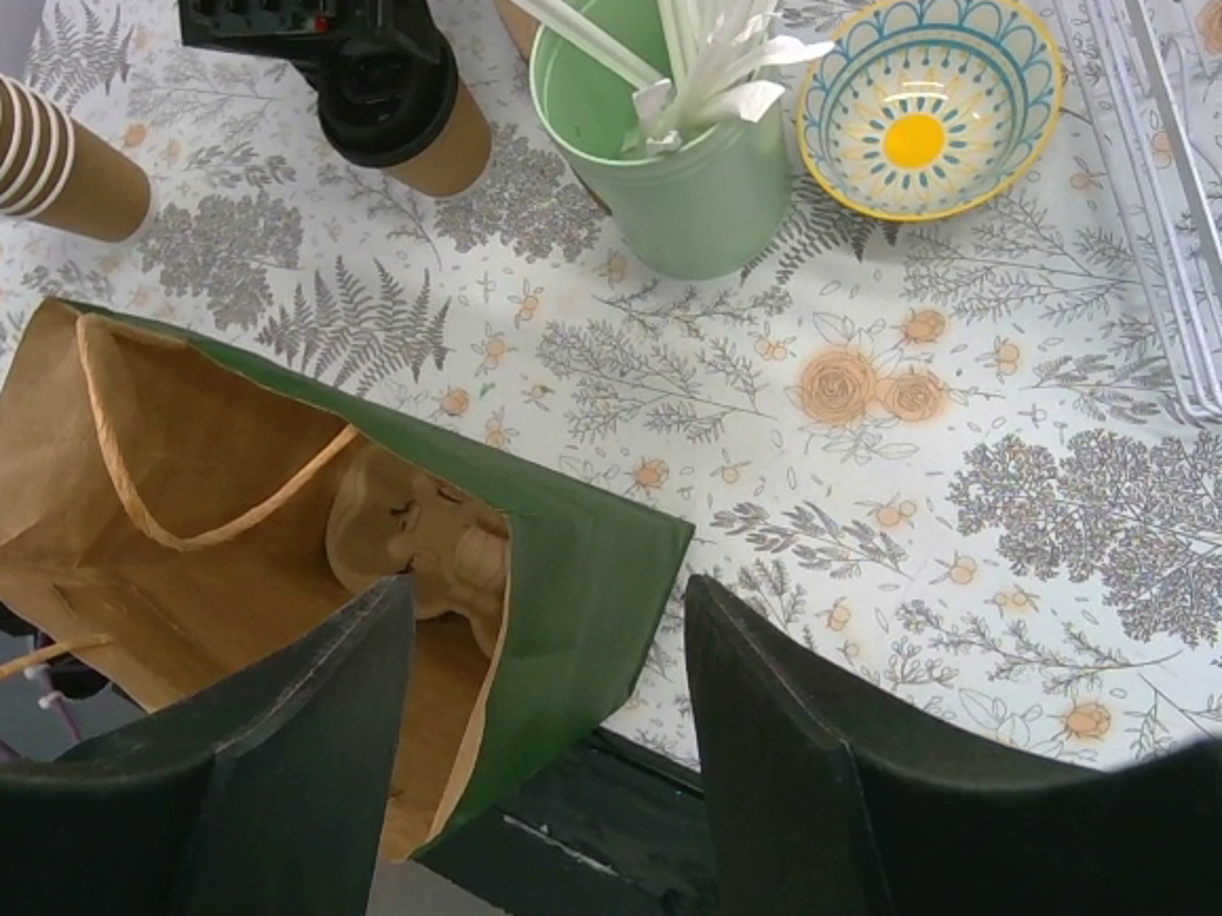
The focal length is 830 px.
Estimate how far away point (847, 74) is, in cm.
44.5
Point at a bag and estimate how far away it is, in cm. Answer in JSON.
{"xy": [218, 435], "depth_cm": 40.3}
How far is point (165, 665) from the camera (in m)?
0.297
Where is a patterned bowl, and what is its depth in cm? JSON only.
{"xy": [929, 108], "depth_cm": 45.2}
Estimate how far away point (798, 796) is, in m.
0.079
